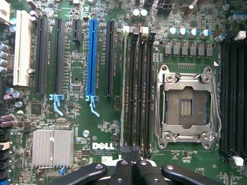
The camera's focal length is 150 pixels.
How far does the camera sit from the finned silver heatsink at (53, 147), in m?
0.177 m.
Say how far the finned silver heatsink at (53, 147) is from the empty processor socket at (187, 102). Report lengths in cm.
17.1 cm.
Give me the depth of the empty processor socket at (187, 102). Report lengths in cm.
18.8 cm.
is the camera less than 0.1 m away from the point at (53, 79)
Nope.
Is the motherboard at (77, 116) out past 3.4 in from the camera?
Yep.
